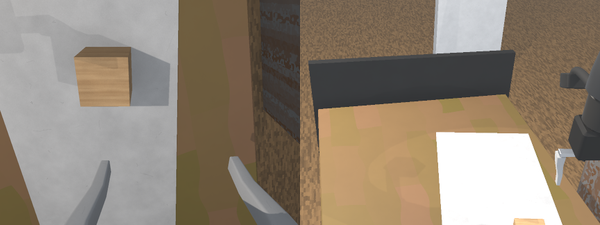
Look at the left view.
you're the gripper. is the block less than 3.2 inches from your fingertips? Reply YES or NO.
NO.
